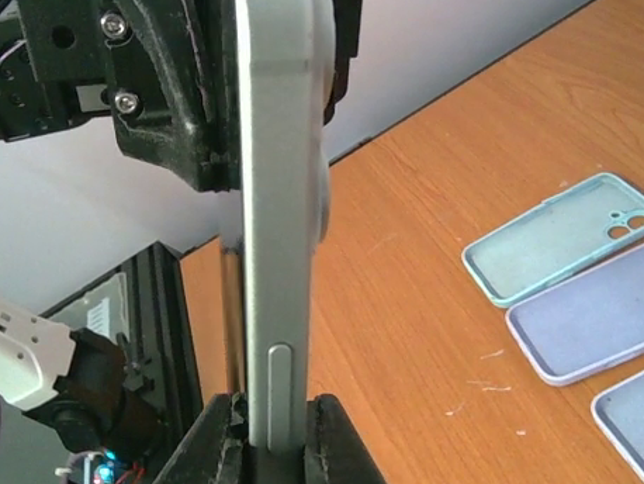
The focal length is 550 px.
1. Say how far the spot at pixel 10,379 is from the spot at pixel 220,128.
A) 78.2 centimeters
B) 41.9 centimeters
B
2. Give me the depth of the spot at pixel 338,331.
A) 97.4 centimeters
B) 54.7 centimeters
B
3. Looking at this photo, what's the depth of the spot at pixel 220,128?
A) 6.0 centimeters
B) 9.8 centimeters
B
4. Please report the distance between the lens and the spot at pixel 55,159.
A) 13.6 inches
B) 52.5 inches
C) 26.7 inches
C
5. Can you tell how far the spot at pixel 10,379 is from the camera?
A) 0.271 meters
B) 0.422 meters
B
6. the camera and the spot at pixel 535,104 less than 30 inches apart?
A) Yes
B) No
A
